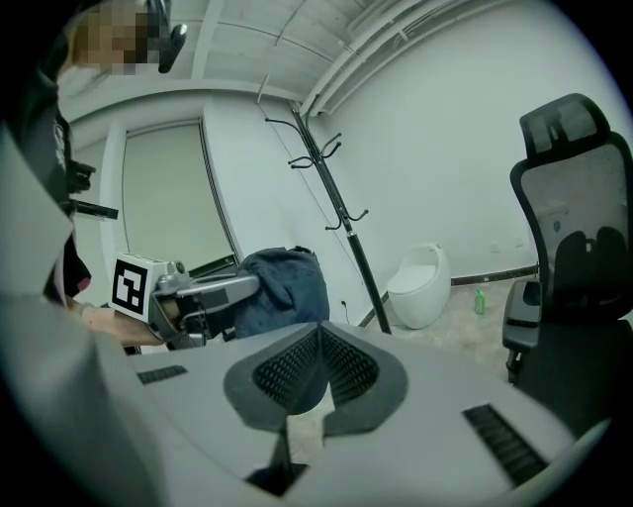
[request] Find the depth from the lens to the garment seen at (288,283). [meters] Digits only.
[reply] 0.206
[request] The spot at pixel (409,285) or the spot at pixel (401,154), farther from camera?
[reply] spot at pixel (401,154)
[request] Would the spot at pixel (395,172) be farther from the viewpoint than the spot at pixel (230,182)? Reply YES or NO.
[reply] YES.
